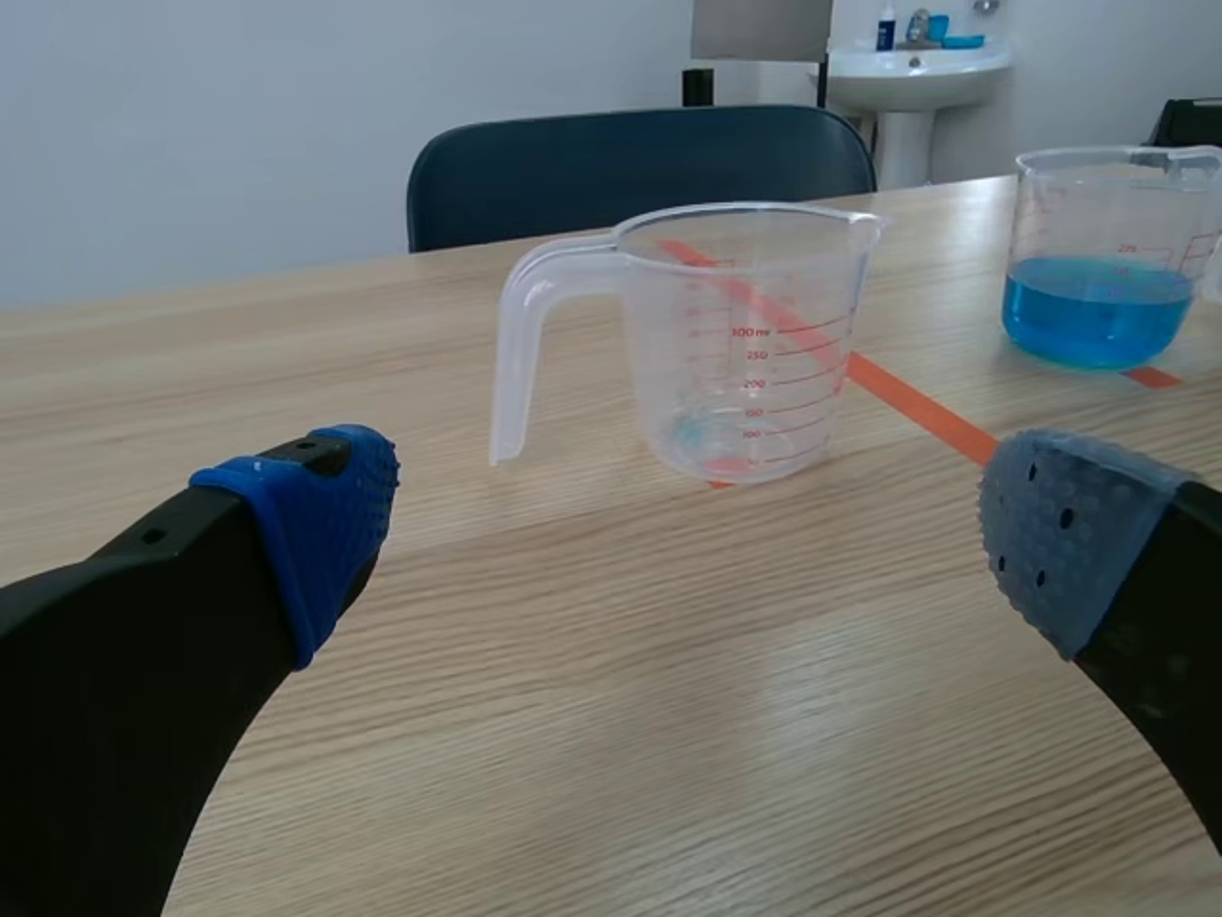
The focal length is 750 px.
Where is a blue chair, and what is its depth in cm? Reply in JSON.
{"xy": [611, 170], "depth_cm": 69.5}
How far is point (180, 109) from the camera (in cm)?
131.5
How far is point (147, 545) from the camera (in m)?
0.074
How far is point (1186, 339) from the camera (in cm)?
37.9
